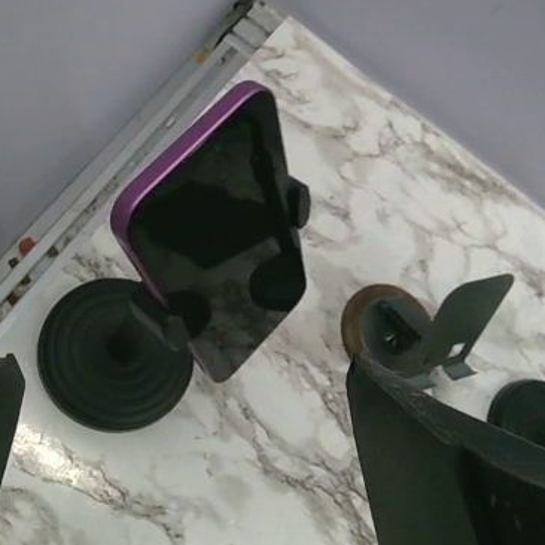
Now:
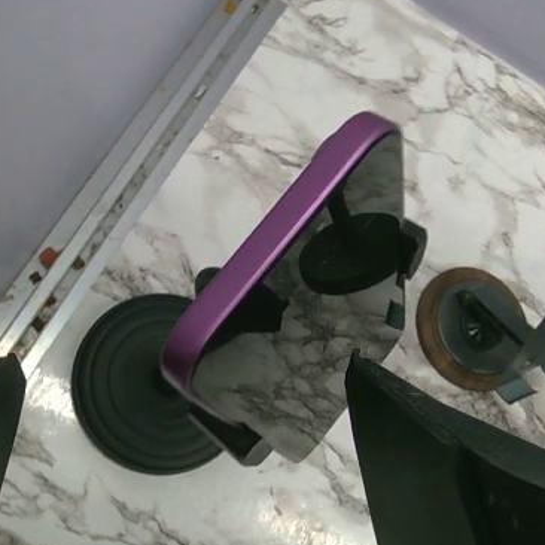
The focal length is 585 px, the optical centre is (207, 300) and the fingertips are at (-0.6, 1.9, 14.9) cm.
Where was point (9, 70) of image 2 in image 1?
[15, 72]
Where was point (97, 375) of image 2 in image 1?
[60, 340]
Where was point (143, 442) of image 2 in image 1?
[95, 400]
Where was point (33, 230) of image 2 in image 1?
[16, 219]
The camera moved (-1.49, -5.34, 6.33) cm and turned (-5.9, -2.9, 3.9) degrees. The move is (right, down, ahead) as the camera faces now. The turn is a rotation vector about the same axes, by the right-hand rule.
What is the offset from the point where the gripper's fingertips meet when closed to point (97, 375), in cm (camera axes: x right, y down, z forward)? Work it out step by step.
Match in image 1: (60, 340)
Lens distortion: small
Without the rotation = (60, 340) rotated by (5.9, 2.9, -3.9) degrees = (92, 288)
Parallax in y = 288 - 375 = -87 px
Pixels from centre = 288 - 300 = -12 px
Depth = (focal length × move down - pixels from centre × move ahead) / parallax = (585 × (-5.34) - (-12) × 6.33) / (-87) = (-3123.9 - (-75.96)) / (-87) = -3047.94 / (-87) = 35.0 cm
Right of the camera = (x - centre x) × depth / focal length = (97 - 207) × 35.0 / 585 = -6.6 cm
Down from the camera = (y - centre y) × depth / focal length = (375 - 300) × 35.0 / 585 = 4.5 cm
Offset = (right, down, depth) - fingertips = (-6.6, 4.5, 35.0) - (-0.6, 1.9, 14.9) = (-6.0, 2.6, 20.1) cm
Between the fingers? no
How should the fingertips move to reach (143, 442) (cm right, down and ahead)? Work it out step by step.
Match in image 1: (95, 400)
Lens distortion: small
Without the rotation = (95, 400) rotated by (5.9, 2.9, -3.9) degrees = (132, 345)
Parallax in y = 345 - 442 = -97 px
Pixels from centre = 345 - 300 = 45 px
Depth = (focal length × move down - pixels from centre × move ahead) / parallax = (585 × (-5.34) - 45 × 6.33) / (-97) = (-3123.9 - 284.85) / (-97) = -3408.75 / (-97) = 35.1 cm
Right of the camera = (x - centre x) × depth / focal length = (143 - 207) × 35.1 / 585 = -3.8 cm
Down from the camera = (y - centre y) × depth / focal length = (442 - 300) × 35.1 / 585 = 8.5 cm
Offset = (right, down, depth) - fingertips = (-3.8, 8.5, 35.1) - (-0.6, 1.9, 14.9) = (-3.2, 6.6, 20.2) cm
Between the fingers? no
